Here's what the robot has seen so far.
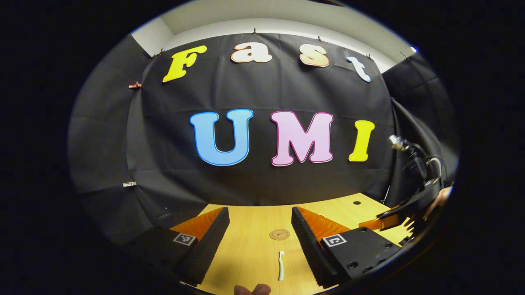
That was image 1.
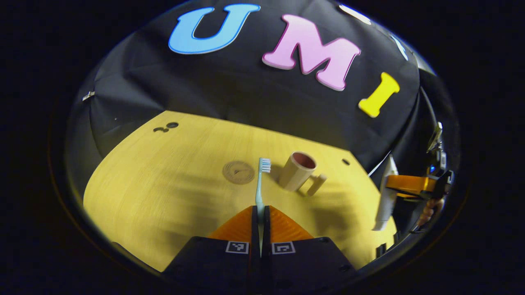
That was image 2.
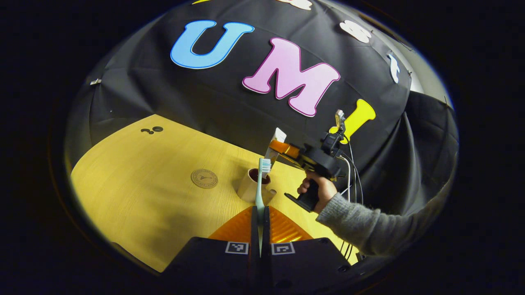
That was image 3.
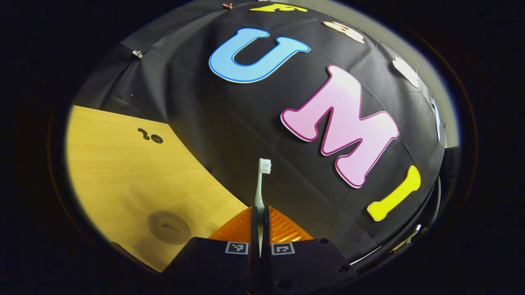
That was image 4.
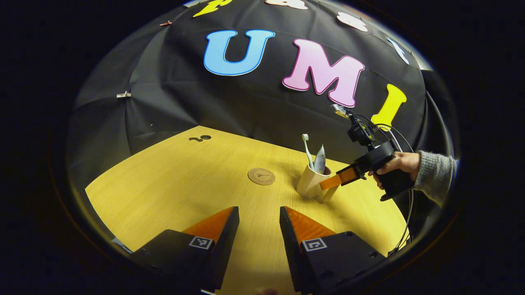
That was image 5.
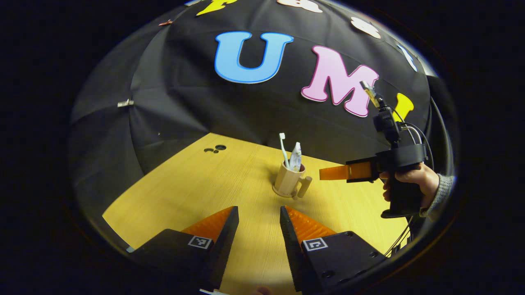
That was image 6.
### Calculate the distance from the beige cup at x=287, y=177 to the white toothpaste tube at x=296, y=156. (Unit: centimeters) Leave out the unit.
7.5

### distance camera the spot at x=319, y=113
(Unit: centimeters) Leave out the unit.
53.2

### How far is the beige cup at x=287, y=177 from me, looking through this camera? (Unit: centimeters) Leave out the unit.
38.1

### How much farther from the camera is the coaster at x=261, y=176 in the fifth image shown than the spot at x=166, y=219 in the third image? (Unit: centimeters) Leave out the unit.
21.5

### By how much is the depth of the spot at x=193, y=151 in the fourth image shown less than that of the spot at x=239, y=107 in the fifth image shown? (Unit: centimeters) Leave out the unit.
10.2

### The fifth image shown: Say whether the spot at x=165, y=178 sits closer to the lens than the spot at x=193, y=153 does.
yes

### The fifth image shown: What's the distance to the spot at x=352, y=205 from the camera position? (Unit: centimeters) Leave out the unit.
34.1

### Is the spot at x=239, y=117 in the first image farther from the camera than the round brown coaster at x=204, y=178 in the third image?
yes

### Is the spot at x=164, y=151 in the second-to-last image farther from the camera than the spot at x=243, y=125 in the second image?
no

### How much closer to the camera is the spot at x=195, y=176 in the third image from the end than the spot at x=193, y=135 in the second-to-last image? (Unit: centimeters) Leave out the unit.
17.3

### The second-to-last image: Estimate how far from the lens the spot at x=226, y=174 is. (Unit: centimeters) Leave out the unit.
39.6

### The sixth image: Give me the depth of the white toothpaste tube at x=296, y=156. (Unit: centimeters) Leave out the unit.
37.1

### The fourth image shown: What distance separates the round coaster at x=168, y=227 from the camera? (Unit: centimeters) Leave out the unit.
17.8

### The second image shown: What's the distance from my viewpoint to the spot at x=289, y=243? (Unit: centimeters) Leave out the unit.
6.5

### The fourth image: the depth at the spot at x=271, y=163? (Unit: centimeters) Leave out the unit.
39.3

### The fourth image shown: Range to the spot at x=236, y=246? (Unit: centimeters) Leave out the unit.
6.1

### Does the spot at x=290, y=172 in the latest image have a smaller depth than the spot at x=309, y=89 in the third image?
yes

